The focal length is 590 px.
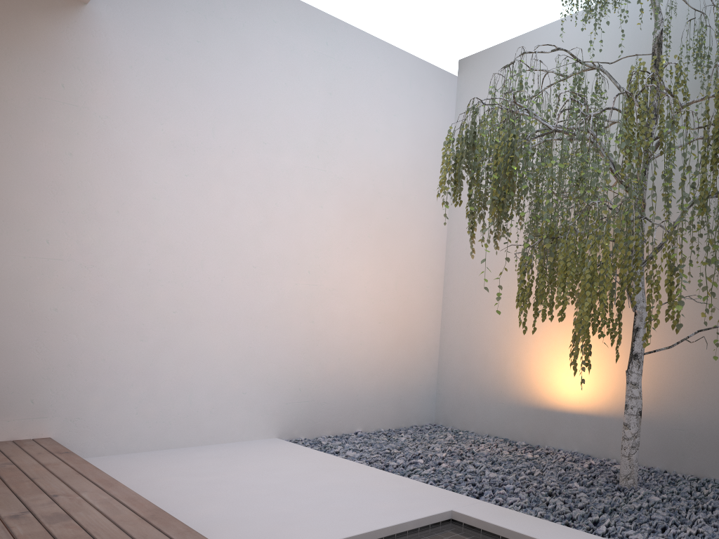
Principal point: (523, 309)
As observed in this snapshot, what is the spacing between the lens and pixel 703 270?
3782 mm

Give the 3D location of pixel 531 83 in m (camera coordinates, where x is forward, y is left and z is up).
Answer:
(4.89, -0.02, 1.87)

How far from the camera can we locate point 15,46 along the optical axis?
314cm

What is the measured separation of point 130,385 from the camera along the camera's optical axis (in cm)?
357

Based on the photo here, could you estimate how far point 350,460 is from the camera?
3798mm

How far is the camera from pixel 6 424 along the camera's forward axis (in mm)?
3143

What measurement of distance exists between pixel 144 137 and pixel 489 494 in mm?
3012

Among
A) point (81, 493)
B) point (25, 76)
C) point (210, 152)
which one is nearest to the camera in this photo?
point (81, 493)

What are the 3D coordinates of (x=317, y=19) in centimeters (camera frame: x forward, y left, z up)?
(444, 161, 218)

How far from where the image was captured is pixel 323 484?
3.06 meters

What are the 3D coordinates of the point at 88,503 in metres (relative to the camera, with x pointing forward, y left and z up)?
(2.15, 1.57, -0.71)

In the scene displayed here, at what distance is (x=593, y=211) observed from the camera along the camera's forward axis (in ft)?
9.04

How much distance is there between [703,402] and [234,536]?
2.68 metres

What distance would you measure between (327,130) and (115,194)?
1.53 metres

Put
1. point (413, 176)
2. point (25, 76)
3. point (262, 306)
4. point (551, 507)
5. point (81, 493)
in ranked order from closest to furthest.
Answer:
point (81, 493) → point (551, 507) → point (25, 76) → point (262, 306) → point (413, 176)

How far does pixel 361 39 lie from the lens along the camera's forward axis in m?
4.73

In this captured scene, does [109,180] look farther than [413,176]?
No

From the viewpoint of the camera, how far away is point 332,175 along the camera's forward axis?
4560 millimetres

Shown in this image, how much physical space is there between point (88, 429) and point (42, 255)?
40.0 inches

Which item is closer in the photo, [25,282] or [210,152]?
[25,282]

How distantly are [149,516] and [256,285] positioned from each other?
2.36m

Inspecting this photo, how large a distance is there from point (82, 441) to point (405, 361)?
90.7 inches

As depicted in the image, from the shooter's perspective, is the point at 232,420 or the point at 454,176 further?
the point at 232,420
